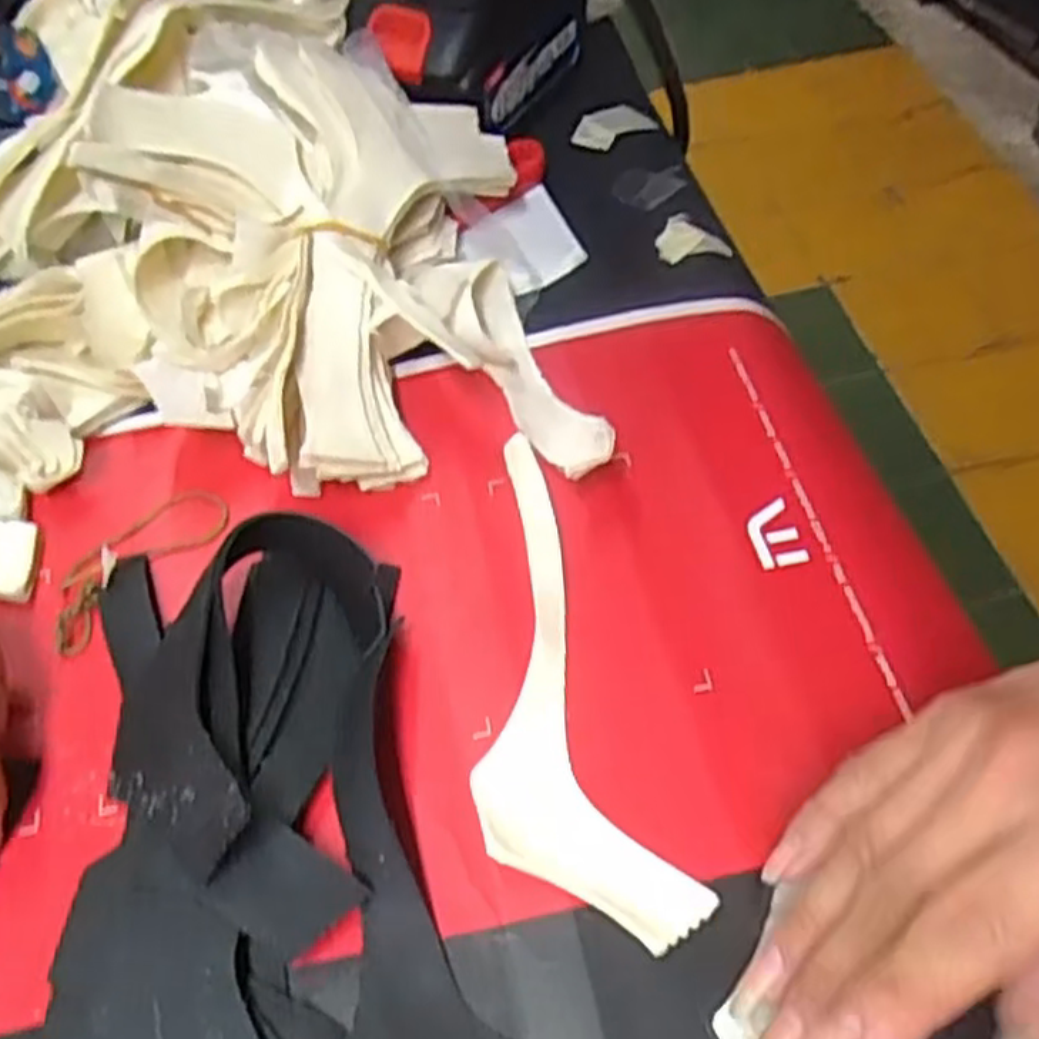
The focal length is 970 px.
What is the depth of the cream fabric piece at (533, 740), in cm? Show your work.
Edges: (503, 450), (698, 929)
True size ~ 16.4 cm
Size in pixels = sqrt((698 - 503)**2 + (929 - 450)**2) = 517 px
Distance = focal length * true size / size in pixels = 970 * 16.4 / 517 = 30.8 cm
